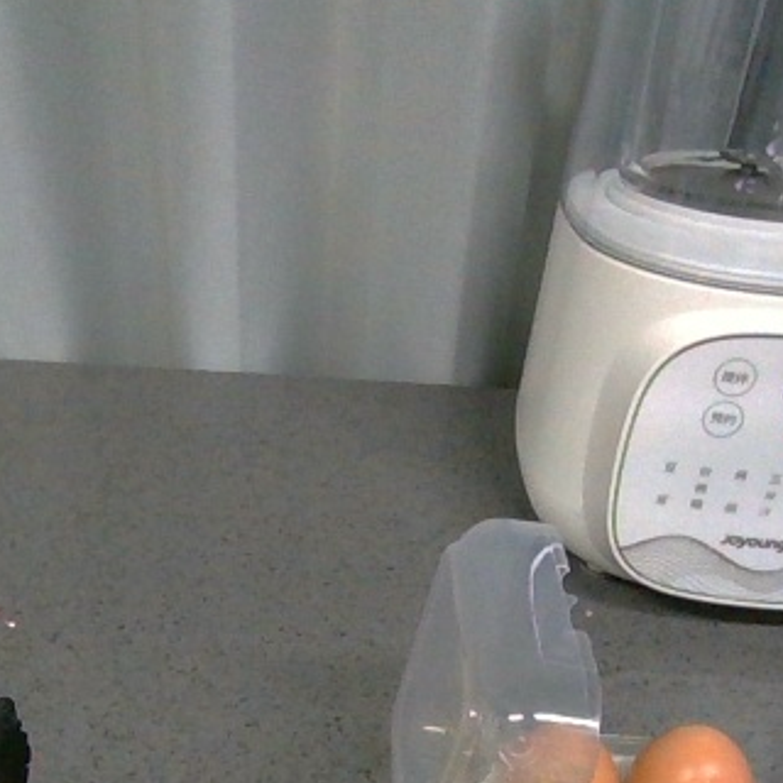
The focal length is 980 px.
the box near (483,661) horizontal offset from tool tip	Right by 2.8 centimetres
jaw tips to the box near (483,661) forward along the gripper's pointing direction	11.7 centimetres
